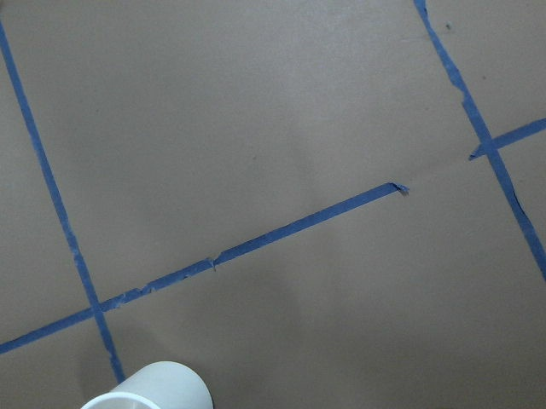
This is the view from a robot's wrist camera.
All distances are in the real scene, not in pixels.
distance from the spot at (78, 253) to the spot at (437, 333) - 34.7 centimetres
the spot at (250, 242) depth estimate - 36.9 centimetres
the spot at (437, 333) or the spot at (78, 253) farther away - The spot at (78, 253)
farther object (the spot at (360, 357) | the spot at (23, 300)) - The spot at (23, 300)
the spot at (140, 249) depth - 38.5 centimetres
